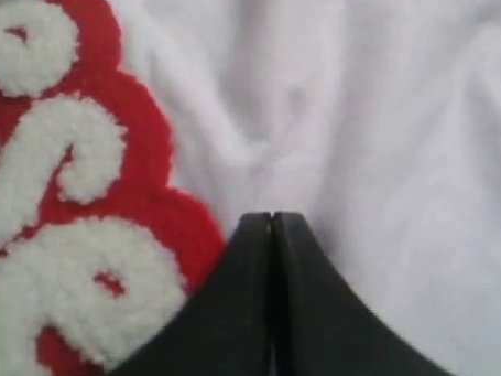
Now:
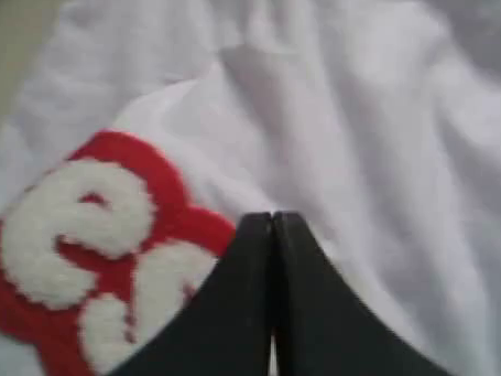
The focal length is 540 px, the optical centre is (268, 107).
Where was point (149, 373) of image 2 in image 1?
on the gripper
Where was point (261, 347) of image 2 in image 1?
on the gripper
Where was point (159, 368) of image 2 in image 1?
on the gripper
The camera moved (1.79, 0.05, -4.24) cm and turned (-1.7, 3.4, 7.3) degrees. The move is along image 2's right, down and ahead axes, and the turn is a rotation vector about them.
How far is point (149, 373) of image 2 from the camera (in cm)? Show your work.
Match in image 1: it moves with the camera, so can't triangulate
Estimated depth: about 6.2 cm
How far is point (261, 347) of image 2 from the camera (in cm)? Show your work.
Match in image 1: it moves with the camera, so can't triangulate
Estimated depth: about 6.9 cm
